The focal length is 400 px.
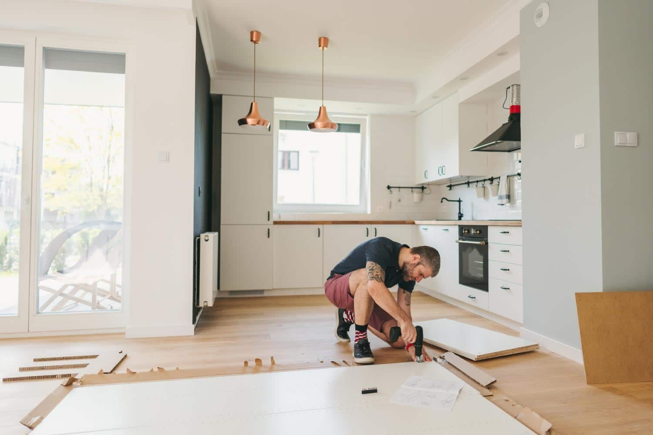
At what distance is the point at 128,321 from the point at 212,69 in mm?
2794

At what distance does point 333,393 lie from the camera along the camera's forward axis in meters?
1.87

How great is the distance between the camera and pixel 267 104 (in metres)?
4.76

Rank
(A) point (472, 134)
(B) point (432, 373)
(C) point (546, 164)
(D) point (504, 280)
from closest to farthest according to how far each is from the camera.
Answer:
(B) point (432, 373) < (C) point (546, 164) < (D) point (504, 280) < (A) point (472, 134)

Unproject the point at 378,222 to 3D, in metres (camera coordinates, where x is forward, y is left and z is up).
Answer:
(5.00, -0.65, -0.06)

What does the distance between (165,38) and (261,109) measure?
67.8 inches

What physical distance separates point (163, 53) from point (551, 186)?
117 inches

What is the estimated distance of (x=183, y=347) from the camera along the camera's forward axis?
272 cm

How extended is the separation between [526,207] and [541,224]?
0.66ft

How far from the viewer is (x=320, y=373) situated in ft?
7.00

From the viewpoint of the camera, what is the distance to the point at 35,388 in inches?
80.0

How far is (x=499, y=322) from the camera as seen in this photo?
11.4 ft

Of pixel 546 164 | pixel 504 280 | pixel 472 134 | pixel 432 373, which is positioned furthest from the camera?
pixel 472 134

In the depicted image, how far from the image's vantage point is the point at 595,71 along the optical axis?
2.36 meters

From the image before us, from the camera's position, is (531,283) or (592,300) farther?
(531,283)

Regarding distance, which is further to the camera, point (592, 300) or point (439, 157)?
point (439, 157)

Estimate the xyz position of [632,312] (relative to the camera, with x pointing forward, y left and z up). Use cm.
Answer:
(225, -172, -54)

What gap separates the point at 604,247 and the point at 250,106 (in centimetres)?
330

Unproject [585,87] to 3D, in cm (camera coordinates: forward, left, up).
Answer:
(243, -157, 79)

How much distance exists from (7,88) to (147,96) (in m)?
1.02

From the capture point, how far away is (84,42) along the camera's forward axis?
121 inches

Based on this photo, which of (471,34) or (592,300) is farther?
(471,34)

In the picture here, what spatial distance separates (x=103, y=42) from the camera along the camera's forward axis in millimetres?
3109
